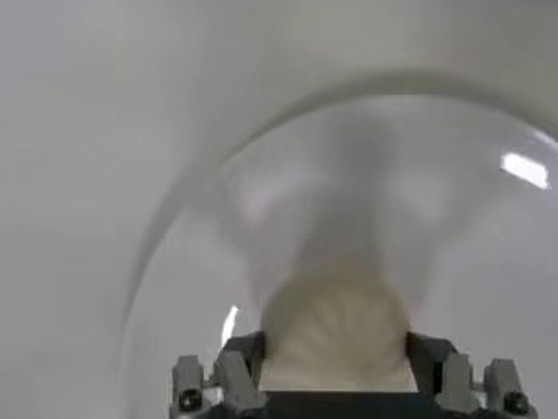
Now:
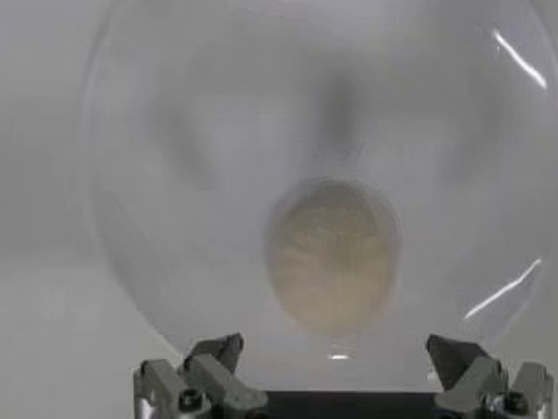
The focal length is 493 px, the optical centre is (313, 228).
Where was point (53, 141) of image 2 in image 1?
[92, 355]
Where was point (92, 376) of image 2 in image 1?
out of view
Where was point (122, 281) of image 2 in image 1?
out of view
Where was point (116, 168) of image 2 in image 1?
[157, 392]
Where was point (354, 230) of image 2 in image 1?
out of view
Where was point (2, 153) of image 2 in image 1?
[39, 368]
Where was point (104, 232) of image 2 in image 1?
out of view
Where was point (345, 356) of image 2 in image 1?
out of view
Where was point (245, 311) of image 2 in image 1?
out of view
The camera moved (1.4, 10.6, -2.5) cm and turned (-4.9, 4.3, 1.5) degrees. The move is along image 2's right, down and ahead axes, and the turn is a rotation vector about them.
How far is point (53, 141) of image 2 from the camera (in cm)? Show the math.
Same point in image 1: (92, 355)
Lens distortion: small
Corrected for the turn = (92, 355) rotated by (4.9, -4.3, -1.5) degrees = (54, 321)
Parallax in y = 321 - 141 = 180 px
Pixels from centre = 321 - 228 = 93 px
Depth = (focal length * move down - pixels from centre * move ahead) / parallax = (493 * 10.6 - 93 * (-2.5)) / 180 = (5225.8 - (-232.5)) / 180 = 5458.3 / 180 = 30.3 cm
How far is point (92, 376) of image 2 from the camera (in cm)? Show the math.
Same point in image 1: out of view, so can't triangulate
Estimated depth ≈ 31.4 cm
